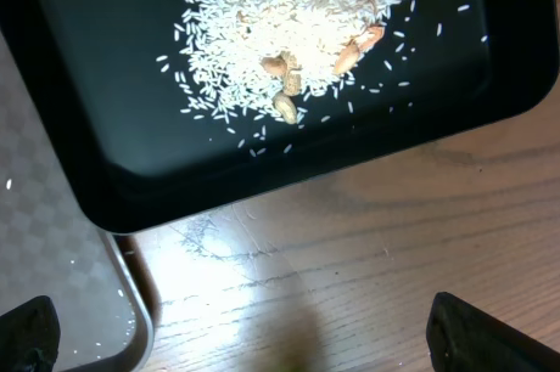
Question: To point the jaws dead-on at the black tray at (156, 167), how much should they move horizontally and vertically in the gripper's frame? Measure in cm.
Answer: left by 5.2 and down by 2.5

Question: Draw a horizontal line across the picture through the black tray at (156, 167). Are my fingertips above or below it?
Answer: below

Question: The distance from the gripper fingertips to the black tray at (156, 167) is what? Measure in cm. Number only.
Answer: 17.7

